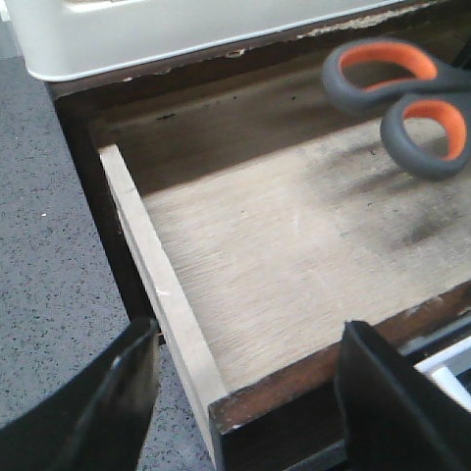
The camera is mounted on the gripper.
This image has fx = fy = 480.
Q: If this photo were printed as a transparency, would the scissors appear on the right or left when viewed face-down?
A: Left
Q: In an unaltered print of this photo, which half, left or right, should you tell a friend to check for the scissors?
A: Right
